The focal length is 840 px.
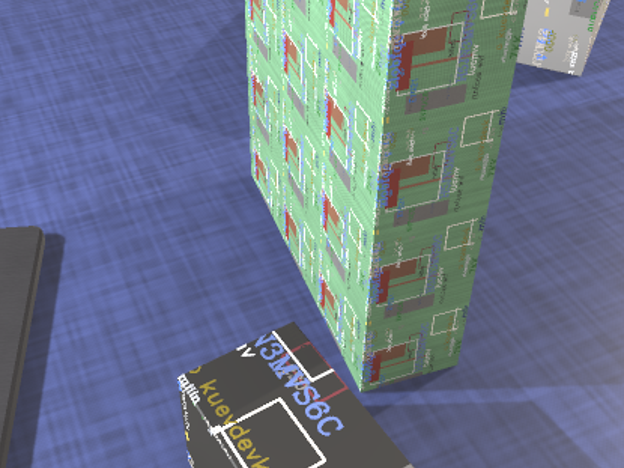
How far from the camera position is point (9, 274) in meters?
0.524

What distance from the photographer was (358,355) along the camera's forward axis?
46.8 cm

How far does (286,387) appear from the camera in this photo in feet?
1.293

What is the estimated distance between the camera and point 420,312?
45.1cm

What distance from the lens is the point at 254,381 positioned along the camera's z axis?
0.396 metres

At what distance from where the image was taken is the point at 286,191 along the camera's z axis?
0.533 metres

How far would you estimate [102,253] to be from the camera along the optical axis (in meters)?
0.556

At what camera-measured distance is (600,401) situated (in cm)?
48.2

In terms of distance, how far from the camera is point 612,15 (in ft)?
2.608
